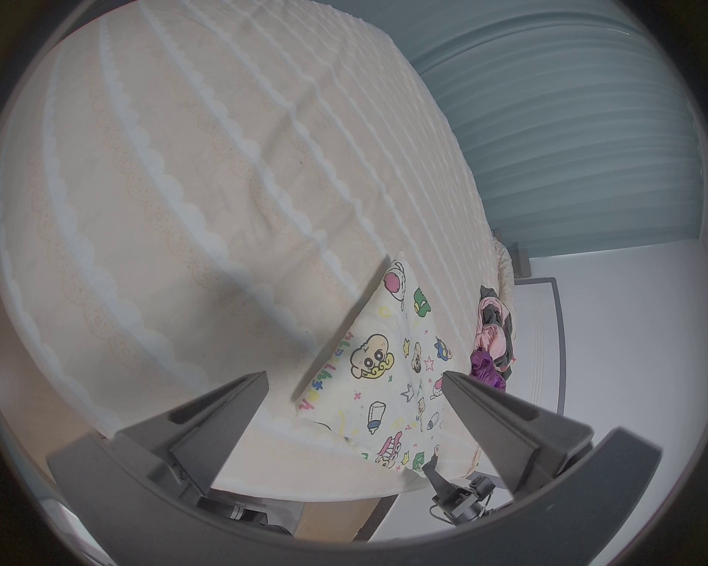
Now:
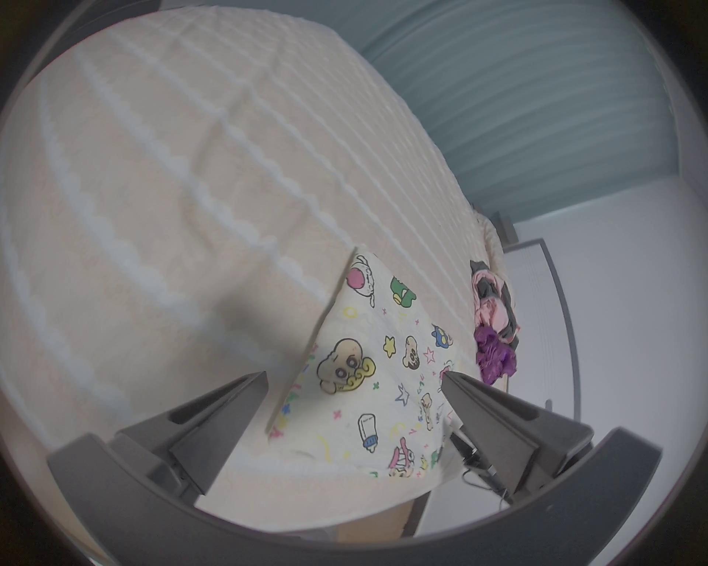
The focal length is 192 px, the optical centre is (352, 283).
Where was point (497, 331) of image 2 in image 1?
[493, 357]
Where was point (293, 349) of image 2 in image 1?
[323, 332]
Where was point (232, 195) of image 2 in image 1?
[293, 187]
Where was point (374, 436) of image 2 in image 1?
[378, 421]
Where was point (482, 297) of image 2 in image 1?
[486, 323]
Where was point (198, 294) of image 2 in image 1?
[254, 268]
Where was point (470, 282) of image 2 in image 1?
[477, 306]
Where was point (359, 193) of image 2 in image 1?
[396, 205]
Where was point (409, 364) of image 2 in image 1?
[415, 367]
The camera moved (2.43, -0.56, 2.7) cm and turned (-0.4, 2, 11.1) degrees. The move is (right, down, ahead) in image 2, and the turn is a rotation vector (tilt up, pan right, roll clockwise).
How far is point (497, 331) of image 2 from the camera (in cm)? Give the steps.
Match in image 1: (493, 357)
Lens distortion: too large to triangulate
Depth by eye ≈ 56.3 cm
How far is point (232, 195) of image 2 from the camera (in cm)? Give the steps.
Match in image 1: (293, 187)
Lens distortion: too large to triangulate
Depth by eye ≈ 14.1 cm
